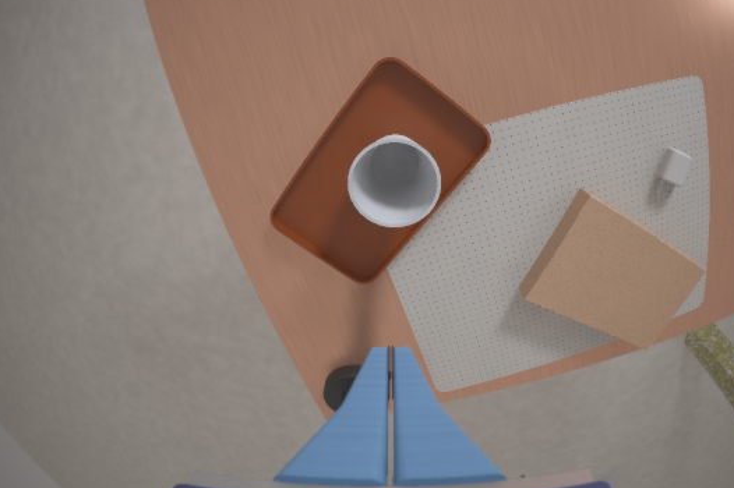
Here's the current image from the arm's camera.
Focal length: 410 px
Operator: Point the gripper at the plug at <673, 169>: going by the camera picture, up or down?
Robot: Up
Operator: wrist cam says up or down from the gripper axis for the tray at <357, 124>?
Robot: Up
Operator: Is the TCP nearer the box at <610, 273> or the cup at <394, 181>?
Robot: The cup
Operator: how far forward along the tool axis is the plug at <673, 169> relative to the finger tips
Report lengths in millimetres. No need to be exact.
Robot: 258 millimeters
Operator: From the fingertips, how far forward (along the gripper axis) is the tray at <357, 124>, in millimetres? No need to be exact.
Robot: 277 millimeters
